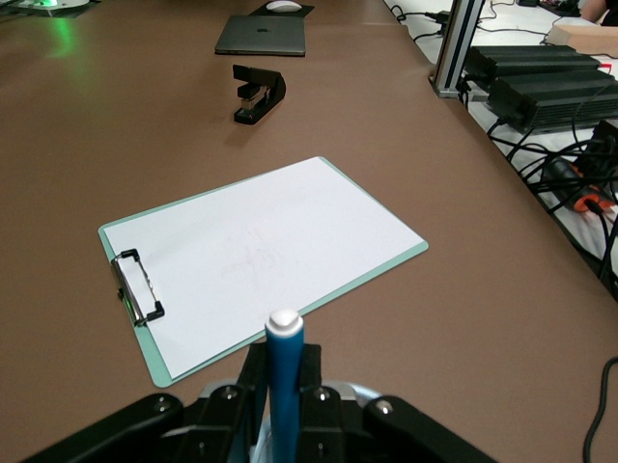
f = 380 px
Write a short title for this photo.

Robot gripper at a brown table

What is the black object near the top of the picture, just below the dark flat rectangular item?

A stapler

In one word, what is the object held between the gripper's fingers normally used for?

Writing

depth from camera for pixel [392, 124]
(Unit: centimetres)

About 64.2 cm.

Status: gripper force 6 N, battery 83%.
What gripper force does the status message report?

6 N

